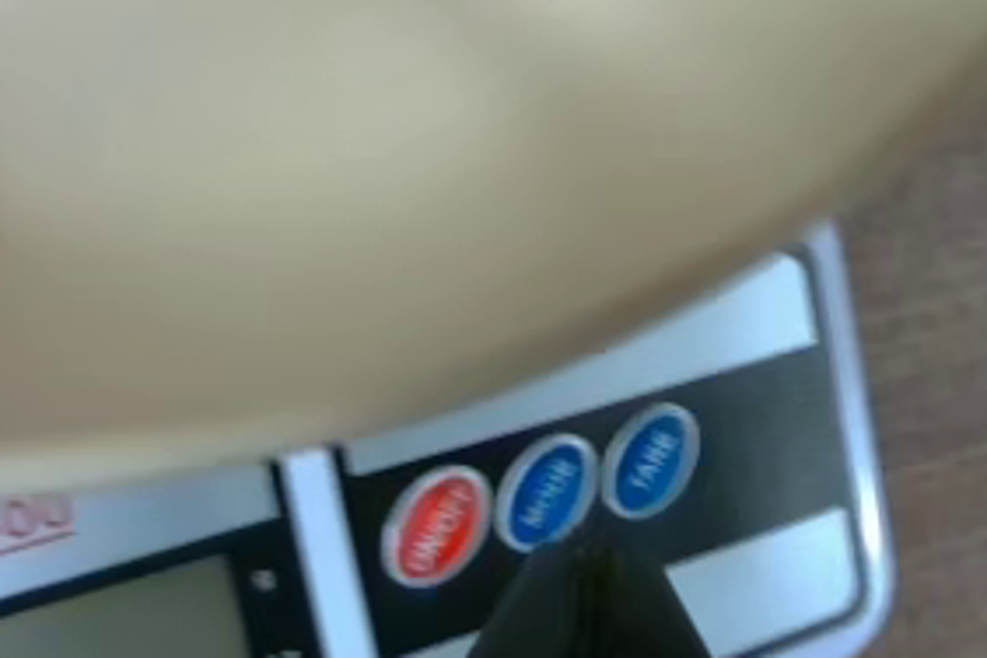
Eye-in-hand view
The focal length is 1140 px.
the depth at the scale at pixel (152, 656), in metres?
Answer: I'd say 0.127 metres.
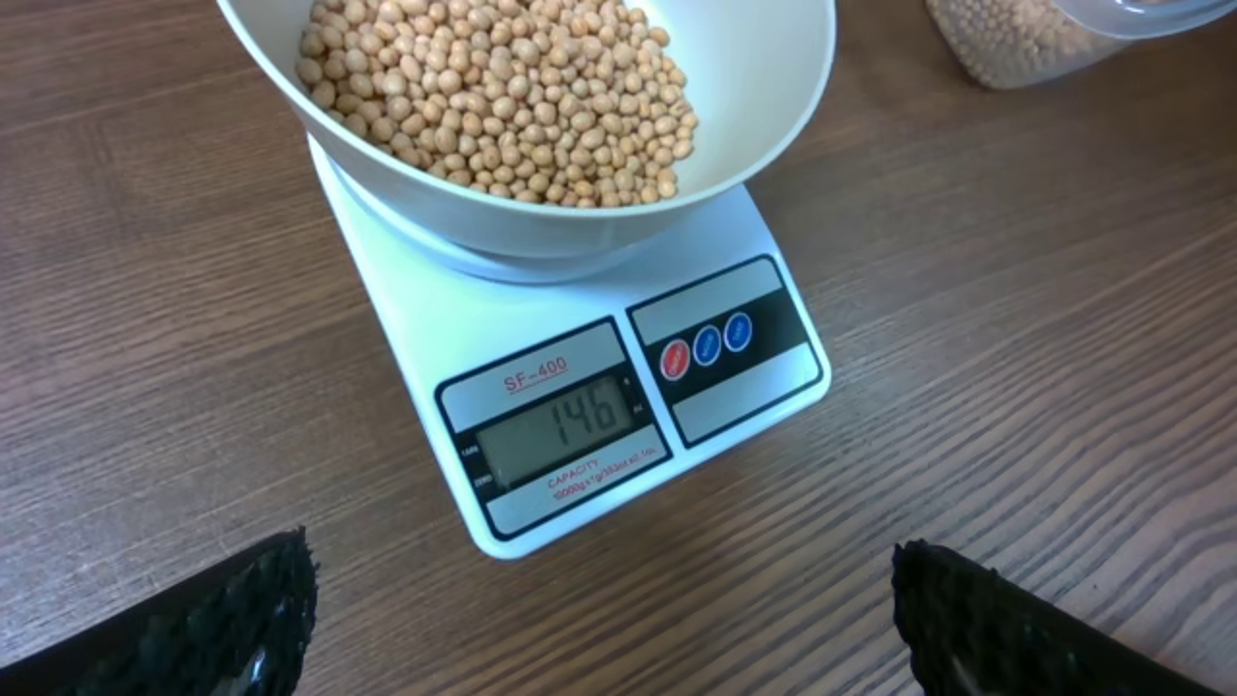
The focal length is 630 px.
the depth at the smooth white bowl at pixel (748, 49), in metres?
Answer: I'd say 0.214 metres.
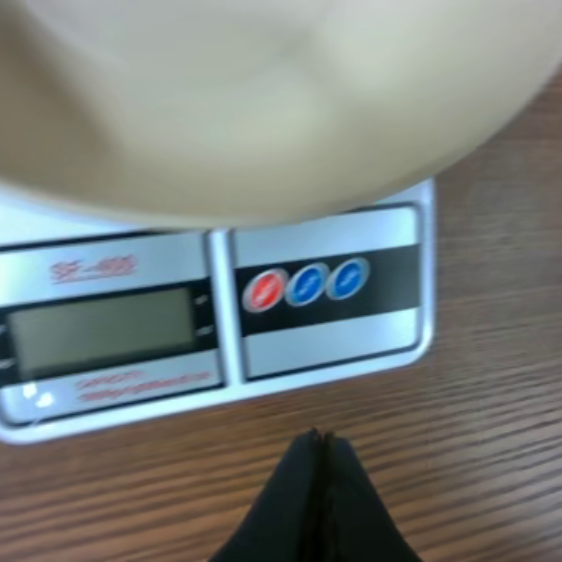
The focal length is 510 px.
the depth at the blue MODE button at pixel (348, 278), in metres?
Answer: I'd say 0.174 metres.
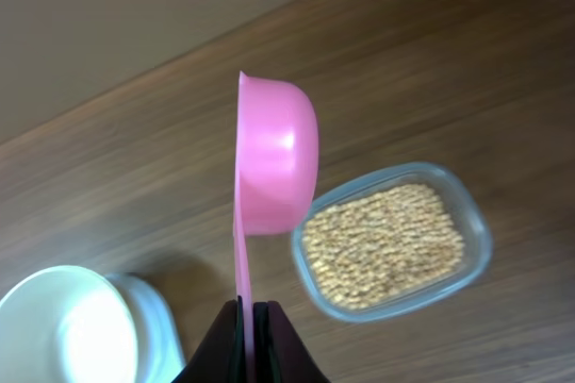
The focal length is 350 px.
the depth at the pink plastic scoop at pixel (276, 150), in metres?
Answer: I'd say 0.127 metres.
